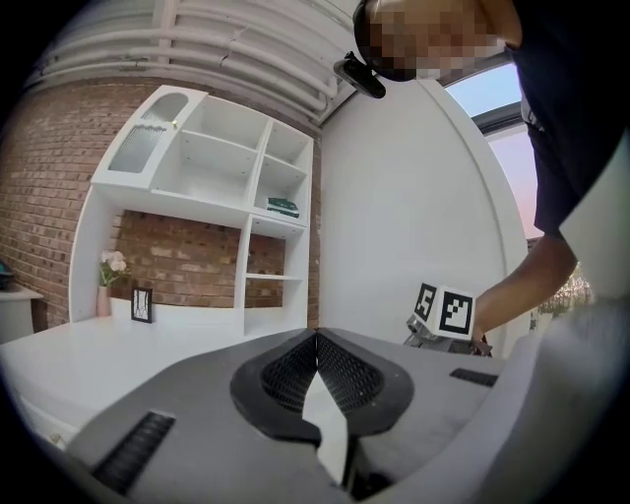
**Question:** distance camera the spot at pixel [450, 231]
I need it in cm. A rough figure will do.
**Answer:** 51 centimetres

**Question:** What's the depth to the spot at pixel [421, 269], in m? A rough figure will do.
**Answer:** 0.59 metres

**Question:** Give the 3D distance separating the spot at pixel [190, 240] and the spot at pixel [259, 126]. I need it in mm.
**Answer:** 825 millimetres

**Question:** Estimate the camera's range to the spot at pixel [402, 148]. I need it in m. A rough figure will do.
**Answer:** 0.70 metres

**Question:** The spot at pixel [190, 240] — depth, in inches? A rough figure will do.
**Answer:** 27 inches

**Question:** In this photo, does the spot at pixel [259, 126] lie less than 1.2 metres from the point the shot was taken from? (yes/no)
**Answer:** Yes

